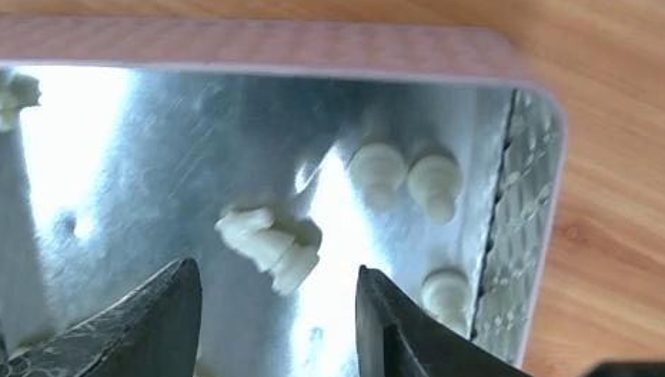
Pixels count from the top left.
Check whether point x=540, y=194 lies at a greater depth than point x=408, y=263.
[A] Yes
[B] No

B

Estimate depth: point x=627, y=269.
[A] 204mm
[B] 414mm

A

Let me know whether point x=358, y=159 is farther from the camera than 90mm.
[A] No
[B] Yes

B

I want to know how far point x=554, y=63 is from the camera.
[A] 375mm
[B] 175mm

B

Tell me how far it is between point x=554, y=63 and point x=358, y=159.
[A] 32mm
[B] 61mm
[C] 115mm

B

